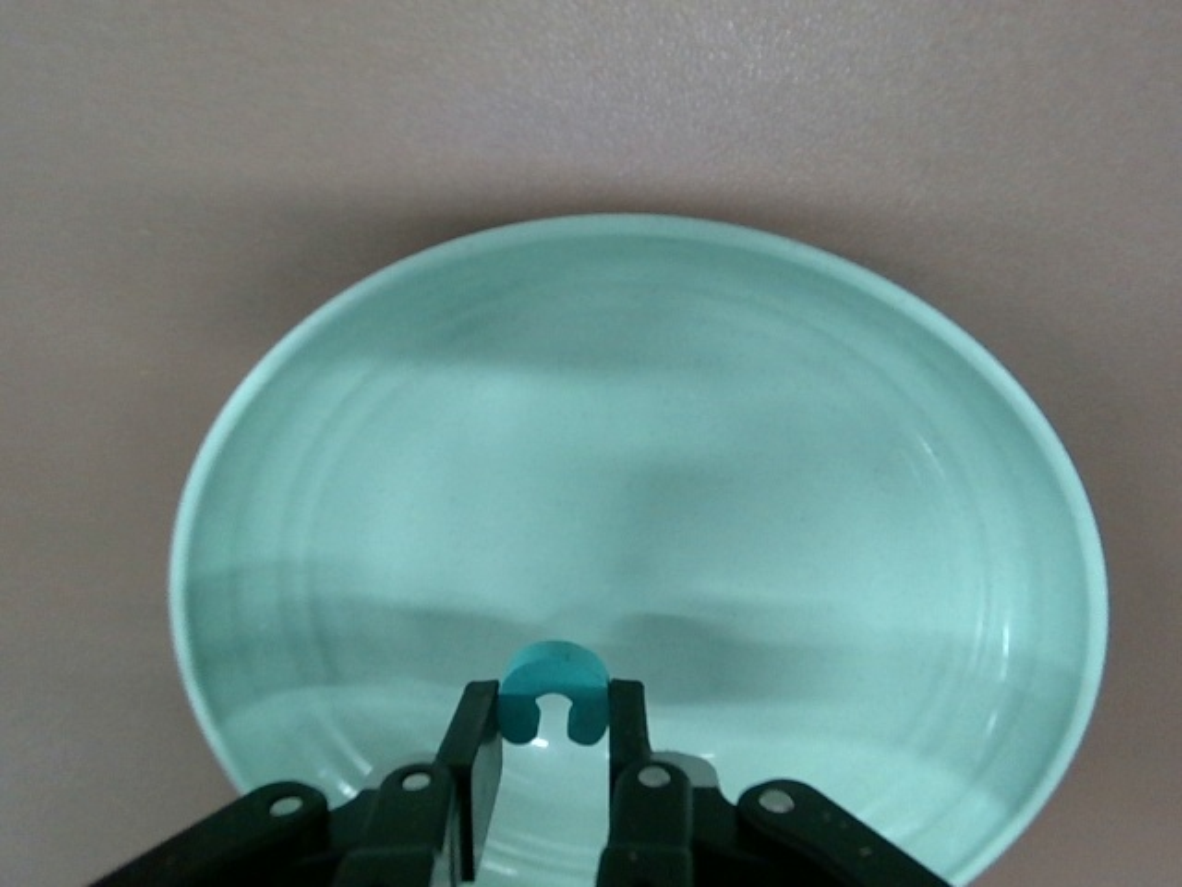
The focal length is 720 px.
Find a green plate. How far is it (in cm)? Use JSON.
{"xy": [370, 462], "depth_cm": 16.0}
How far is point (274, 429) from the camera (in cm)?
14.5
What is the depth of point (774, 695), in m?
0.18
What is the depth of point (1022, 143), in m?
0.13
